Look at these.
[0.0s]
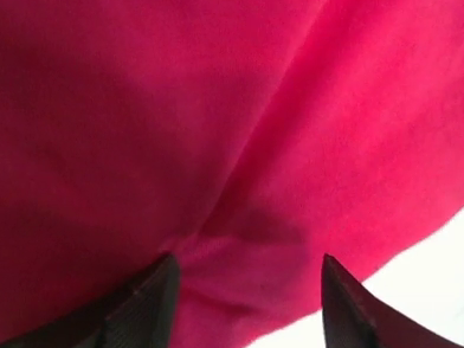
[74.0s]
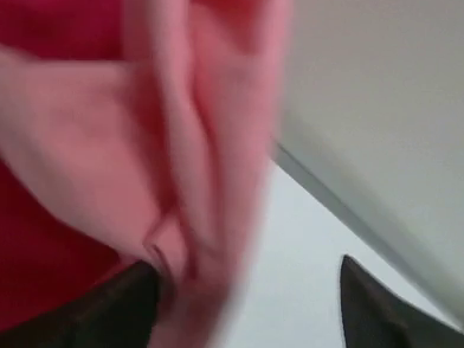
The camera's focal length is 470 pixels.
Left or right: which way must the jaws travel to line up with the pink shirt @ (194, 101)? Left.
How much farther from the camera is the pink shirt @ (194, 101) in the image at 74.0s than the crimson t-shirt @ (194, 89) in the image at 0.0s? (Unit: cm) 2.4 centimeters.
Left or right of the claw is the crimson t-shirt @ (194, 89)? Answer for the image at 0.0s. Left.
